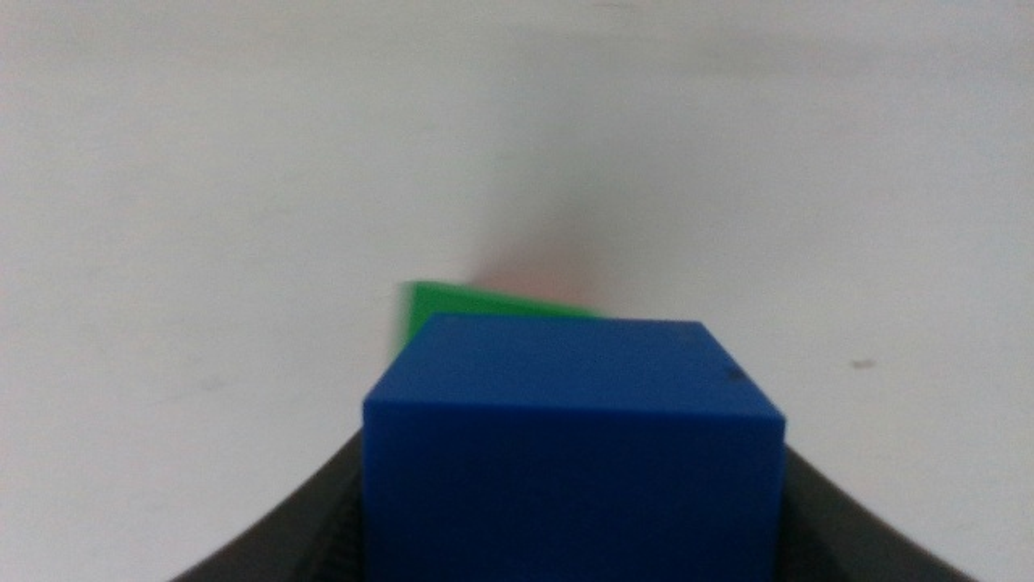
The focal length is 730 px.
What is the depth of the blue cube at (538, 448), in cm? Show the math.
Real size ≈ 5.3 cm
Edges: (364, 448), (784, 448)
Size in the image = 784 - 364 = 420 px
Depth = focal length × real size / size in the image = 730 × 5.3 / 420 = 9.2 cm
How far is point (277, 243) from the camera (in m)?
0.28
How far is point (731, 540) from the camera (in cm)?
9.3
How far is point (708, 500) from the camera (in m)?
0.09
